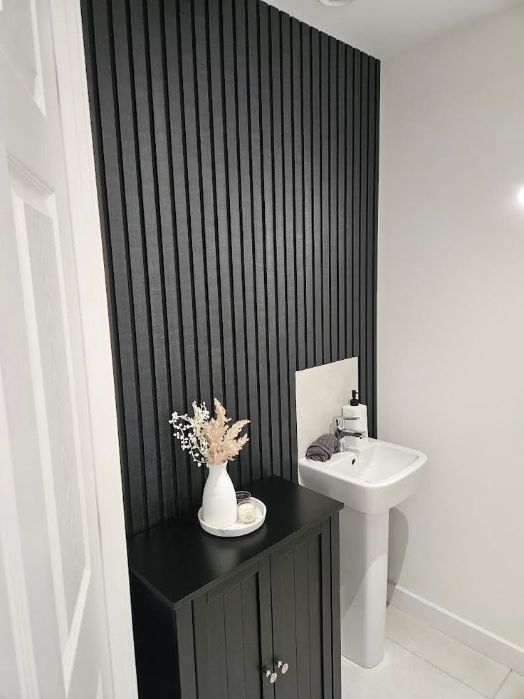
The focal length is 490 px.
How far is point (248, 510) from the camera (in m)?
1.535
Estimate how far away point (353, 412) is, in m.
2.189
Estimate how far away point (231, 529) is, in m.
1.488
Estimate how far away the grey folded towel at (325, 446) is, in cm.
209.2
